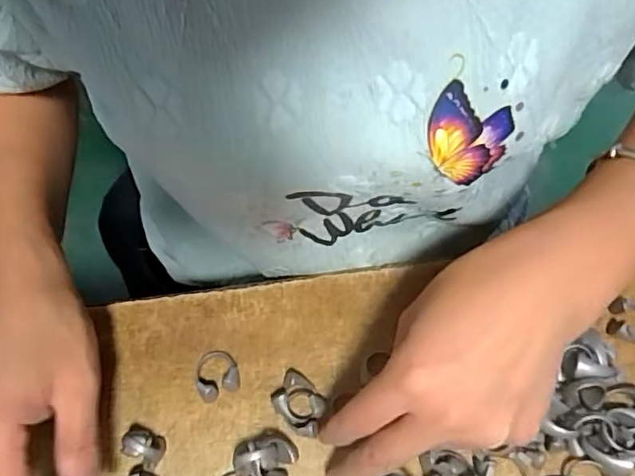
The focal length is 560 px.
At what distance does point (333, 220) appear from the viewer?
0.301m

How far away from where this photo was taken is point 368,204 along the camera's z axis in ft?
0.921

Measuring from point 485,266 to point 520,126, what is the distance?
6.1 centimetres

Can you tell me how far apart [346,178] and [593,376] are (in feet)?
0.551

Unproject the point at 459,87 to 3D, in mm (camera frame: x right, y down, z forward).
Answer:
(54, -58, 213)

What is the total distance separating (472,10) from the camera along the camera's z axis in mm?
199

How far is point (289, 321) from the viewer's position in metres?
0.331

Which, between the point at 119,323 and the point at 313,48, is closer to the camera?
the point at 313,48

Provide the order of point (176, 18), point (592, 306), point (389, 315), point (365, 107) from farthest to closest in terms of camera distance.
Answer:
1. point (389, 315)
2. point (592, 306)
3. point (365, 107)
4. point (176, 18)

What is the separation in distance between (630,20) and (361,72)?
125 millimetres

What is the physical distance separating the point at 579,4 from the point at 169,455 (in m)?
0.282

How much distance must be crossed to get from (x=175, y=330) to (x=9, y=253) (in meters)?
0.098

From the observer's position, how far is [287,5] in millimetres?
201

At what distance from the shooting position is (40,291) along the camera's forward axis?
273 mm

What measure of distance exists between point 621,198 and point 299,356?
0.184 m

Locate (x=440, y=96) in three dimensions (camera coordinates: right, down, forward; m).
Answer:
(0.048, -0.055, 0.216)

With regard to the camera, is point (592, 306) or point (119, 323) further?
point (119, 323)

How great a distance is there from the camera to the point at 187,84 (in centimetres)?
21.5

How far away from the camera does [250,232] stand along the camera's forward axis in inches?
11.52

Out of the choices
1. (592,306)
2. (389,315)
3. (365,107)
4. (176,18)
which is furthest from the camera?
(389,315)

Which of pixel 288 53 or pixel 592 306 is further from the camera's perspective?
pixel 592 306

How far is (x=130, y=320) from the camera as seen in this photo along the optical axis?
0.334 metres

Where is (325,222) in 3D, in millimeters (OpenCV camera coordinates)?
(4, -9, 302)
